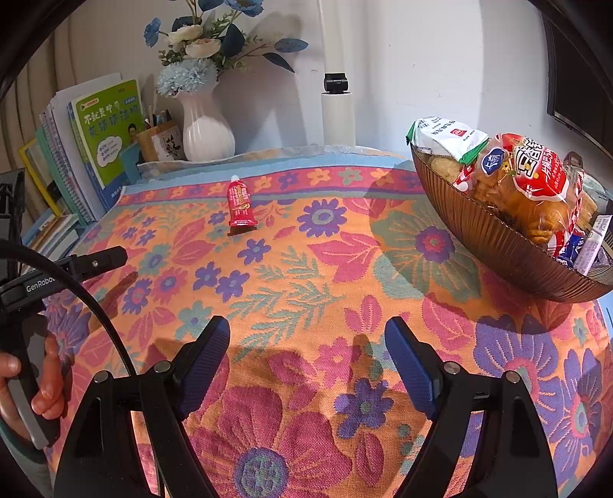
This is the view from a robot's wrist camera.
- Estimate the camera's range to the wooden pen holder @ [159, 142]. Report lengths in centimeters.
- 34.5 cm
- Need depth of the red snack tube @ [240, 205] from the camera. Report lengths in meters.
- 0.258 m
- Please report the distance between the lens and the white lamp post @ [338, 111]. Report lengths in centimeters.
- 28.0 cm
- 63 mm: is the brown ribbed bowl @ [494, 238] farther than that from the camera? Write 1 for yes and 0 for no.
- 1
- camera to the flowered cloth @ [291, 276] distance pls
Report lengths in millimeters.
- 182 mm
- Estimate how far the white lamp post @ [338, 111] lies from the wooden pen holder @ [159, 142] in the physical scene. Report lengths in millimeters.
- 328 mm
